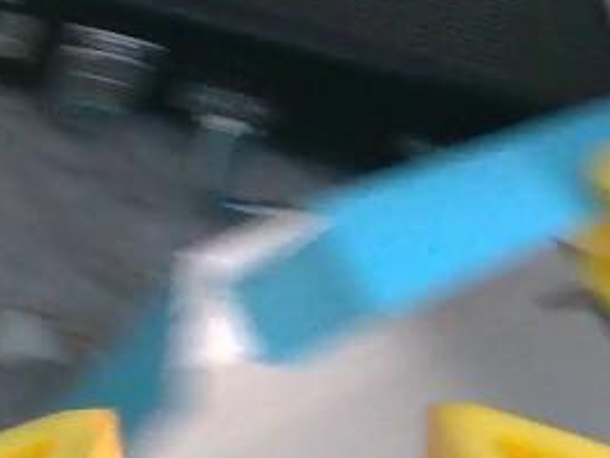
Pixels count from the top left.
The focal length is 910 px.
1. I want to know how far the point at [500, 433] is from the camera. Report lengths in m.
0.085 m
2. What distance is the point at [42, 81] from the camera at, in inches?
12.3 in
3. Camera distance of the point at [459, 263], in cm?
20.8 cm
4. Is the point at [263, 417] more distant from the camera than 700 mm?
no
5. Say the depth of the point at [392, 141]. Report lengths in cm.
36.7 cm
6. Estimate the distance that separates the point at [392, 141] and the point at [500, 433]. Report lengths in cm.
28.7 cm
